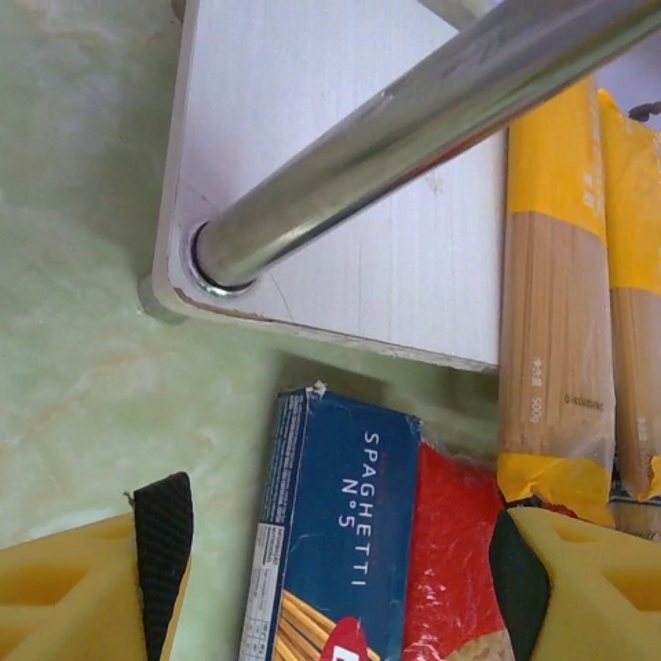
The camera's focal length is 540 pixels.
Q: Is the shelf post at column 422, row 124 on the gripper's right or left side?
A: right
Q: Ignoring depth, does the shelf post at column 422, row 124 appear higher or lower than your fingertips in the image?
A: In the image, the shelf post at column 422, row 124 appears higher than the fingertips.
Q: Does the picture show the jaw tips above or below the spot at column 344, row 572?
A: The jaw tips appear above the spot at column 344, row 572 in the picture.
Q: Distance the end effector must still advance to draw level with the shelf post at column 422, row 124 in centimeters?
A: 4.2 cm.
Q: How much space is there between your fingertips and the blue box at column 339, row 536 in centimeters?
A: The fingertips are 15.5 cm from the blue box at column 339, row 536.
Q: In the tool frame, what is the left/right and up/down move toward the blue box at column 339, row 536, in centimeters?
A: To center the blue box at column 339, row 536 on the tool axis, the gripper moves 0.3 cm left and 12.2 cm down.
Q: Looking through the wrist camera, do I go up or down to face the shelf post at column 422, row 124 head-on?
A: It's up.
